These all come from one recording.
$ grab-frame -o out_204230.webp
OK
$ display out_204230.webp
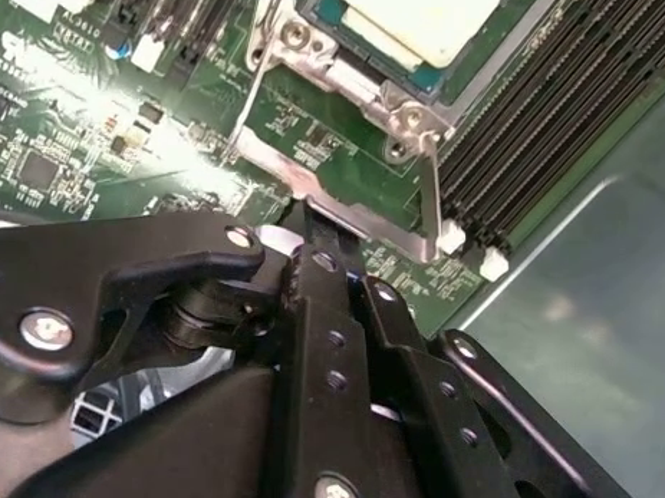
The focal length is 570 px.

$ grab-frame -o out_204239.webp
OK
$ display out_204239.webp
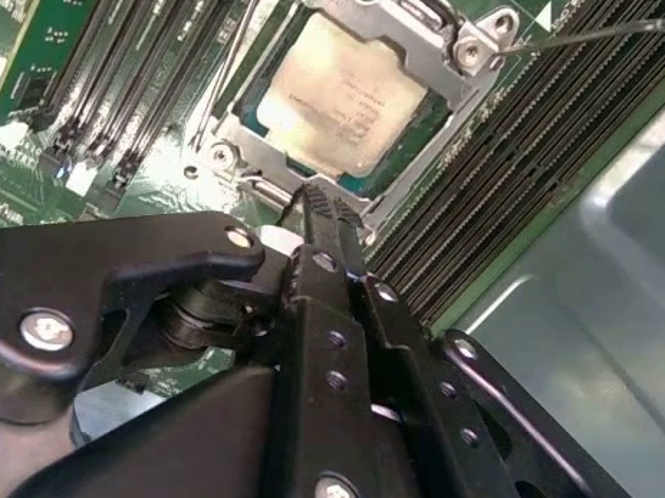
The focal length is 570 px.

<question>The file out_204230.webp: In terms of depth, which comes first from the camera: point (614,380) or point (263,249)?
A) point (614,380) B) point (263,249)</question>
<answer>B</answer>
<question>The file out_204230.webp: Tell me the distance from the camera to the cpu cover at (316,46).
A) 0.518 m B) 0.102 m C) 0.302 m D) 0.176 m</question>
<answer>D</answer>
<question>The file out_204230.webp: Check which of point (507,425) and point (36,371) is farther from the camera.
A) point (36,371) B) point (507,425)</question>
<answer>B</answer>
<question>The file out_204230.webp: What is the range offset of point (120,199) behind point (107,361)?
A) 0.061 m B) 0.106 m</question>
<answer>B</answer>
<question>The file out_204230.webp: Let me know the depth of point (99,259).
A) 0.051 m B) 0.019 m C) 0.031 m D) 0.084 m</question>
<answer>D</answer>
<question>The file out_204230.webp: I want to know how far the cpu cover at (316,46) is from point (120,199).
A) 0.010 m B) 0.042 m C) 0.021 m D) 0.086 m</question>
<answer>D</answer>
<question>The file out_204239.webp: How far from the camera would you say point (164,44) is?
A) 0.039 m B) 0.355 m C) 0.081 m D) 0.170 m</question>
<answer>D</answer>
